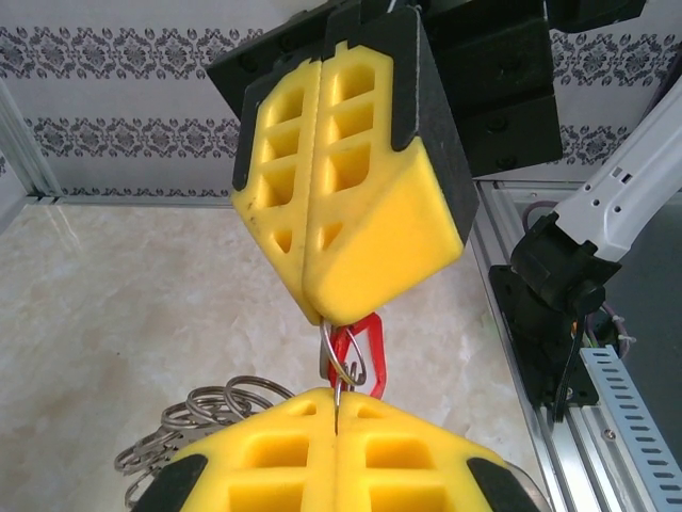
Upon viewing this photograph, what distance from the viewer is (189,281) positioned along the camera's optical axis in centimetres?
55.9

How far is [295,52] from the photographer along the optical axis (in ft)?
0.401

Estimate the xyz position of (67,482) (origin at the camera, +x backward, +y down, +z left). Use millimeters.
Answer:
(-379, 204, 243)

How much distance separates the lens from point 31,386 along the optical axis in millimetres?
447

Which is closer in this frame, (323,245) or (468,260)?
(323,245)

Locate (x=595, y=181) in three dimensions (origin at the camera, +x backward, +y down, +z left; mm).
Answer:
(-379, -71, -239)

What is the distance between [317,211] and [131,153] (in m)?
0.730

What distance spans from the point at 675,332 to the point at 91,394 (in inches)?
26.54

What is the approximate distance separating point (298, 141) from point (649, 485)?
46.8cm

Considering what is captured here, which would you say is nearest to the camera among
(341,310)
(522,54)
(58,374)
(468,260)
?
(341,310)

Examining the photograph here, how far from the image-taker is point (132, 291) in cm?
54.5

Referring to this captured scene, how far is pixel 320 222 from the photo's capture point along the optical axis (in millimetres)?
88

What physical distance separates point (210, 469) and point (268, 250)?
47 millimetres

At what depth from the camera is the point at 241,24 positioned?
57.1cm

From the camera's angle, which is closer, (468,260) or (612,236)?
(612,236)

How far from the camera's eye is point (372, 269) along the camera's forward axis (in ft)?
0.291

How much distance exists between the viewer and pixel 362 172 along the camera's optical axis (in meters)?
0.094

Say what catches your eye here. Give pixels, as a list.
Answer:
- red key (373, 353)
- wire (325, 341)
